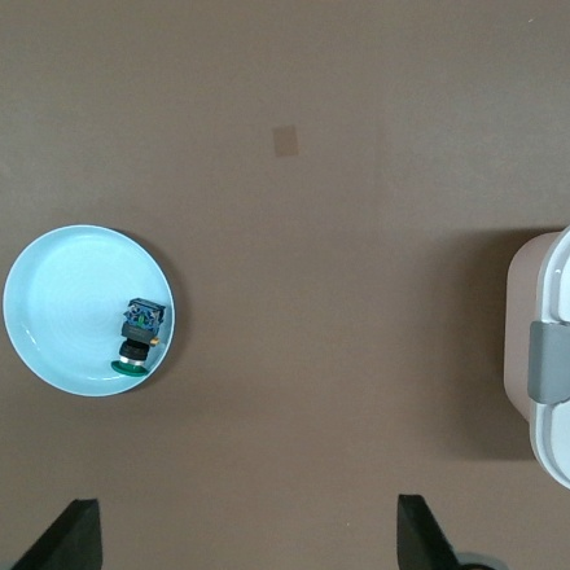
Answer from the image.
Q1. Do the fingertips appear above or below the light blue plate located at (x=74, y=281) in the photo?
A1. Below.

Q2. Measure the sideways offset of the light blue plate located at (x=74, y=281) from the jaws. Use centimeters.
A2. Left: 21.7 cm.

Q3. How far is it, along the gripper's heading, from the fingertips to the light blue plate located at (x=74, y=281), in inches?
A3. 15.1 in.

